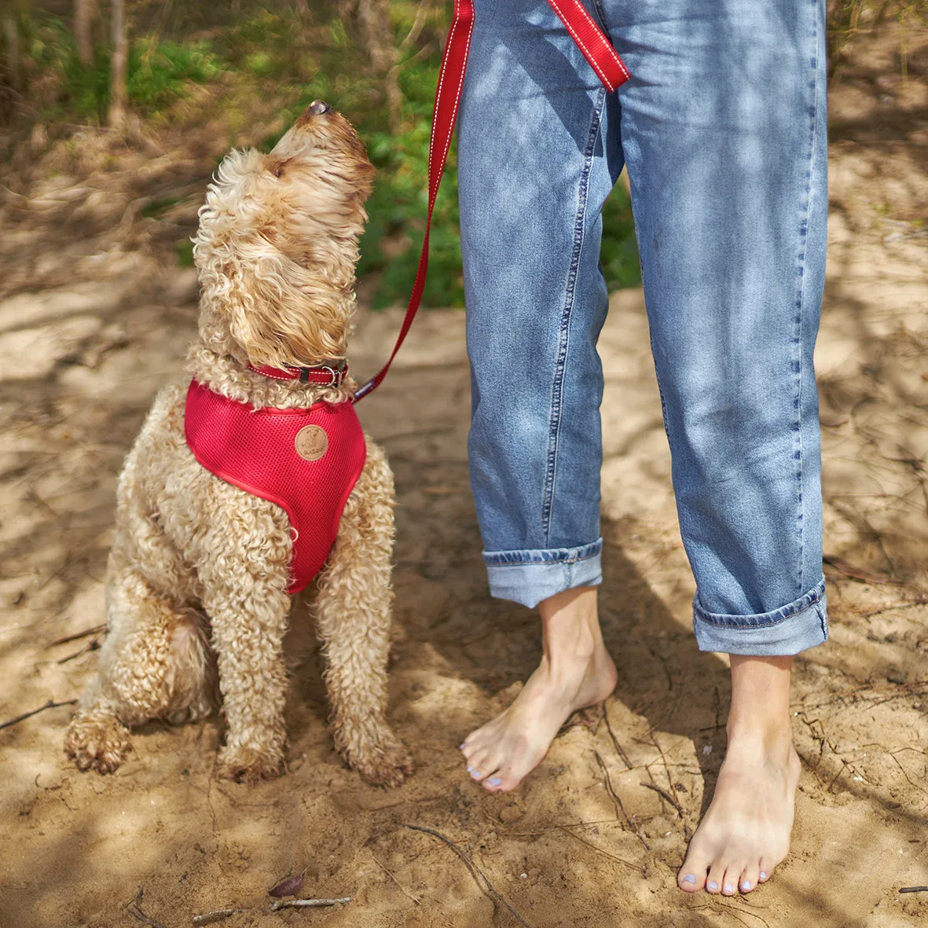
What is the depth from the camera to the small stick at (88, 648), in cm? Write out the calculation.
Opposite edges: (59, 664), (99, 641)
True span across the line of sight ≈ 13.1 cm
Apparent span = √((99 − 59)² + (664 − 641)²) = 46 px
Focal length ≈ 950 px
Depth = focal length × true span ÷ apparent span = 950 × 13.1 ÷ 46 = 270.5 cm
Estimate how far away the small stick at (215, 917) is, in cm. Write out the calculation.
Opposite edges: (192, 923), (239, 910)
True span across the line of sight ≈ 9.8 cm
Apparent span = √((239 − 192)² + (923 − 910)²) = 49 px
Depth = focal length × true span ÷ apparent span = 950 × 9.8 ÷ 49 = 190.0 cm
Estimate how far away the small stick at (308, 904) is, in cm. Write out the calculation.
Opposite edges: (266, 907), (352, 900)
True span across the line of sight ≈ 17.4 cm
Apparent span = √((352 − 266)² + (907 − 900)²) = 86 px
Depth = focal length × true span ÷ apparent span = 950 × 17.4 ÷ 86 = 192.2 cm
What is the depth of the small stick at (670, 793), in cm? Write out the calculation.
Opposite edges: (649, 731), (689, 839)
True span across the line of sight ≈ 25.3 cm
Apparent span = √((689 − 649)² + (839 − 731)²) = 115 px
Depth = focal length × true span ÷ apparent span = 950 × 25.3 ÷ 115 = 209.0 cm
